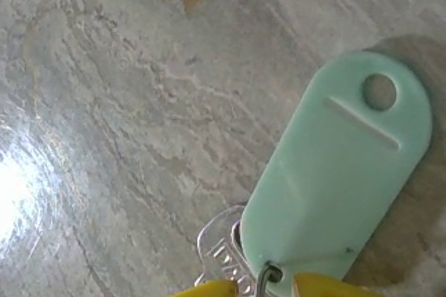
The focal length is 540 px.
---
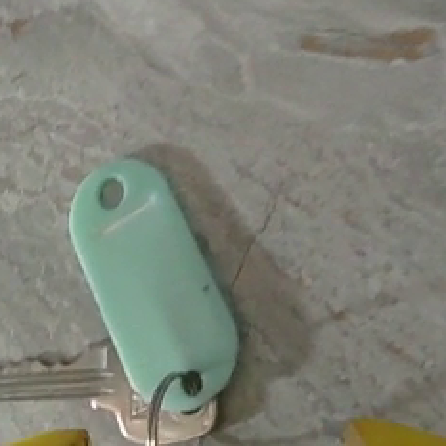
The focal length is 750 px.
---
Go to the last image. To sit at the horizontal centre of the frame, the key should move right.
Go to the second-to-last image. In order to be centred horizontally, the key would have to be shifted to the left.
